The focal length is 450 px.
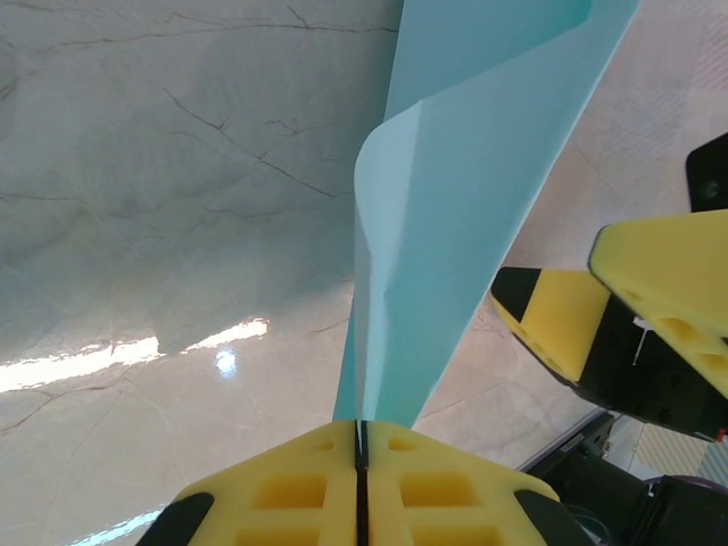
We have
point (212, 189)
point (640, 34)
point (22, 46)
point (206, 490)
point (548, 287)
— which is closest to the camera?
point (206, 490)

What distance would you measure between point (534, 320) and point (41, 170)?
19.8cm

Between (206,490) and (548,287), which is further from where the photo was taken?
(548,287)

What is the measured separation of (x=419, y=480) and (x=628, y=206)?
13.79 inches

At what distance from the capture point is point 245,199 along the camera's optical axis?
130 mm

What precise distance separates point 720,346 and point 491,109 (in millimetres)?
81

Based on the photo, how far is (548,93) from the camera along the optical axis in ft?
0.355

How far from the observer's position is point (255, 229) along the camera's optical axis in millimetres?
135

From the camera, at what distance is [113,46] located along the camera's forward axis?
98 millimetres

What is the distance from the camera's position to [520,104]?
0.357ft

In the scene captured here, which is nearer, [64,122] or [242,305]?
[64,122]

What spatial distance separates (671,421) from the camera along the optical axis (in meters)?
0.177

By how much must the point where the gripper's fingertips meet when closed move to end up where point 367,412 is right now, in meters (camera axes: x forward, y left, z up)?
(0.007, -0.002, 0.004)

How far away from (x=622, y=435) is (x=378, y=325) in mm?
594

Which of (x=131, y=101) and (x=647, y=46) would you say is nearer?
(x=131, y=101)

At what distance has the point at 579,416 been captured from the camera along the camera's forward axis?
42.2cm

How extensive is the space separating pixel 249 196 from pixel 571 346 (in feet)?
0.545

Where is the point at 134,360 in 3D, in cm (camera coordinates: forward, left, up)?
(12.2, 6.1, -2.3)

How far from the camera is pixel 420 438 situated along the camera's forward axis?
7.9cm

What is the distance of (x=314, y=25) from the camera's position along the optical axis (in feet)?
0.419

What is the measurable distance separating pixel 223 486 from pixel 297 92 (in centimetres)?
10.7

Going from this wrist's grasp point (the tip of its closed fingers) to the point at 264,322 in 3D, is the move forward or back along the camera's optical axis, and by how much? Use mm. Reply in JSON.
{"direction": "forward", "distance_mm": 54}

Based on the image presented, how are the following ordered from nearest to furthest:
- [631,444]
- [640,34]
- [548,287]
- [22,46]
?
[22,46] → [548,287] → [640,34] → [631,444]

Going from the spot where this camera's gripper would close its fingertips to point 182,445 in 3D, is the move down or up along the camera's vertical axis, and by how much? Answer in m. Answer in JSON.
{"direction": "down", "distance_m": 0.019}

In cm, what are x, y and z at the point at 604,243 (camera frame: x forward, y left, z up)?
(12.6, -7.0, 0.9)

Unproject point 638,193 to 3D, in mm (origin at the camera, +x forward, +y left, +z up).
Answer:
(351, -223, 64)

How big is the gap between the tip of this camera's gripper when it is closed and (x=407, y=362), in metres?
0.023
